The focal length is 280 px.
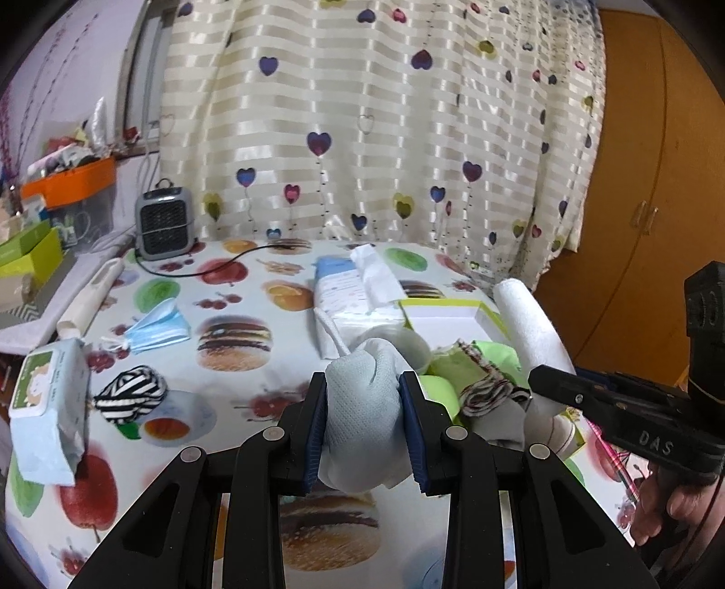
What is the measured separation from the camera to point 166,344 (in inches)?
10.70

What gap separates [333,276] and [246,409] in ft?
0.608

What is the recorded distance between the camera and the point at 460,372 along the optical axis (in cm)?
24.3

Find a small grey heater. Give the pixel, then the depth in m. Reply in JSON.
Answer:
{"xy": [166, 224], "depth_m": 0.398}

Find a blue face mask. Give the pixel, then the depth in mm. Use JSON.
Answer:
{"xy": [157, 328], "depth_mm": 260}

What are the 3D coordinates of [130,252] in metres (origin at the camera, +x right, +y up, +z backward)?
(-0.492, 0.118, -0.435)

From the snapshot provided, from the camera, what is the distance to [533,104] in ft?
1.876

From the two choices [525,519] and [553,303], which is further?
[553,303]

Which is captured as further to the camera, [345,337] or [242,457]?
[345,337]

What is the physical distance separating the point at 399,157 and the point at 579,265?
764 mm

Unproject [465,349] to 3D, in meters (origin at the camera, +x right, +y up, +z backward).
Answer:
(0.113, -0.045, -0.288)

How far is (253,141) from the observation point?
507 mm

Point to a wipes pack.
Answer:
(50, 407)

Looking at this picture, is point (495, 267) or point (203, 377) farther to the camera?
point (495, 267)

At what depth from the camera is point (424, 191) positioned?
2.261ft

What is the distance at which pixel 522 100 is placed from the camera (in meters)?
0.572

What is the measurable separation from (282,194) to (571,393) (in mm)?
654

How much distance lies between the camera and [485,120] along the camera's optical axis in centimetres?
62.0

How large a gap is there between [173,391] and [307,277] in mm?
285

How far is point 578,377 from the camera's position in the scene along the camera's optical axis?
0.120m

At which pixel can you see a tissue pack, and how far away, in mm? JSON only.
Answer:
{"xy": [349, 290], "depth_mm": 311}

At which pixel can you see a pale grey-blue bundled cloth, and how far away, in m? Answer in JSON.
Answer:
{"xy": [363, 407], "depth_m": 0.091}
